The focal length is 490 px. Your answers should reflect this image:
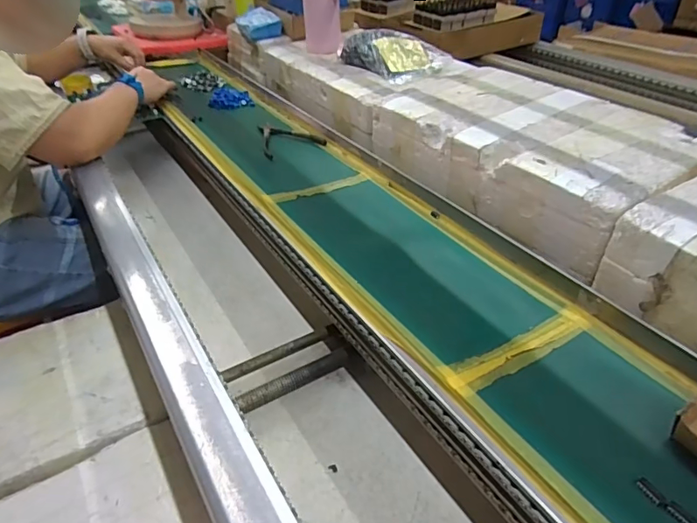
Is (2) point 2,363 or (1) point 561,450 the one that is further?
(2) point 2,363

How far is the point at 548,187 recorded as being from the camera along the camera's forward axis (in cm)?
62.9

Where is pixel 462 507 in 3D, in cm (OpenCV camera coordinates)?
(10.6, 23.0, 46.3)

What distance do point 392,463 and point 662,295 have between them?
33.7 cm

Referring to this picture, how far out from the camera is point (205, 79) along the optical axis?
3.877 ft

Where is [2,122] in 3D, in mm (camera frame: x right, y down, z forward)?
(-509, -205, 718)

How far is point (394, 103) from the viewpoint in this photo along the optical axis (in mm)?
851

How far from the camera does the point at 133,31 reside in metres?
1.462

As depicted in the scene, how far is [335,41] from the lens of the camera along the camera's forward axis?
1.146 meters

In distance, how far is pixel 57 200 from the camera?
111.2cm

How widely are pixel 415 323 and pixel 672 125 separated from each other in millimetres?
535

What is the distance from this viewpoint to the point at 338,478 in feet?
1.586

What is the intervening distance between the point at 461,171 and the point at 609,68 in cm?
86.5

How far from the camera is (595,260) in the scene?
0.605 meters

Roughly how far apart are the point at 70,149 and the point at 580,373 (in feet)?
2.543

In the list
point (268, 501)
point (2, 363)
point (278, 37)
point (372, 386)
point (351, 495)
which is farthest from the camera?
point (278, 37)

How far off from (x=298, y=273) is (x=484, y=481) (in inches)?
12.51

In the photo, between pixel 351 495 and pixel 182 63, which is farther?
pixel 182 63

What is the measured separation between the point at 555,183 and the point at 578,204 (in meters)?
0.038

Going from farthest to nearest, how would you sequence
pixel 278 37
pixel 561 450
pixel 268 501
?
pixel 278 37 → pixel 561 450 → pixel 268 501

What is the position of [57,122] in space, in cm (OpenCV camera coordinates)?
(-45.3, -21.7, 76.1)

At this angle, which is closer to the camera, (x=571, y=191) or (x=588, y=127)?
(x=571, y=191)

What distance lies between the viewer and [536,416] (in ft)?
1.354
